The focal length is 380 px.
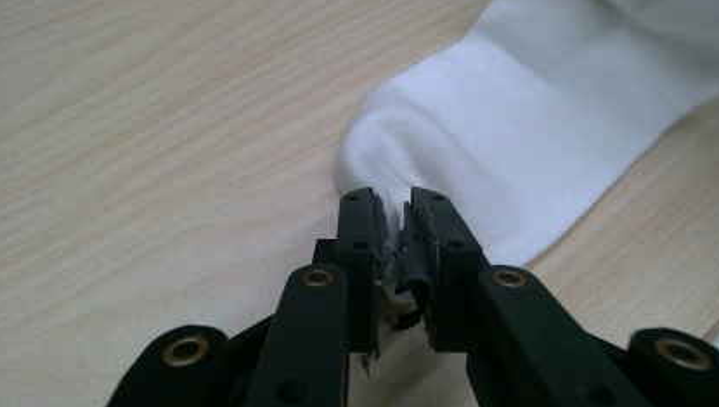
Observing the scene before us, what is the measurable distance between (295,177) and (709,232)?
5.17 inches

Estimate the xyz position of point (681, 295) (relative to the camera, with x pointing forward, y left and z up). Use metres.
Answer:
(0.105, -0.091, -0.026)

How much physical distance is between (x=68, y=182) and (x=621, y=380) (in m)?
0.16

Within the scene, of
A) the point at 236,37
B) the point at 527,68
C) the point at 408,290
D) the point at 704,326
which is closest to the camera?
the point at 408,290

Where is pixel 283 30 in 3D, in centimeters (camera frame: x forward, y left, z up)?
(16.6, 3.4, 7.7)

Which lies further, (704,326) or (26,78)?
(26,78)

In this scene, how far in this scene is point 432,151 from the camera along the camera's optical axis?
112 millimetres

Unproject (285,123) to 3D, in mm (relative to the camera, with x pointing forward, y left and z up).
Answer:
(139, 28, 29)

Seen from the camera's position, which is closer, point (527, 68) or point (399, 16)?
point (527, 68)

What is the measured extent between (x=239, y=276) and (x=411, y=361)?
0.178 ft

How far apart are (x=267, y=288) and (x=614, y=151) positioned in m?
0.12

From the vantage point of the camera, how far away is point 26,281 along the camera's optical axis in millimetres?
111

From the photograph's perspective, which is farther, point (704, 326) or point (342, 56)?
point (342, 56)

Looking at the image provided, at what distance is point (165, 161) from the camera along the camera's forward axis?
0.432ft

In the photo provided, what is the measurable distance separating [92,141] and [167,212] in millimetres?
46

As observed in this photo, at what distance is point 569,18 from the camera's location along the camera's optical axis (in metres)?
0.15

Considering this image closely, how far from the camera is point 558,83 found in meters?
0.13

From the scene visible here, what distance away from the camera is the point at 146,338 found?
10.3 cm

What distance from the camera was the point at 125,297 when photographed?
0.11 metres

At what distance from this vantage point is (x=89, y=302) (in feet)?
0.35

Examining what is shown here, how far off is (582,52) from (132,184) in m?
0.17

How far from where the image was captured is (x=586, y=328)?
0.10m

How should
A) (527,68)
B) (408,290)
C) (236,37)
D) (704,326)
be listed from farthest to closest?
(236,37), (527,68), (704,326), (408,290)
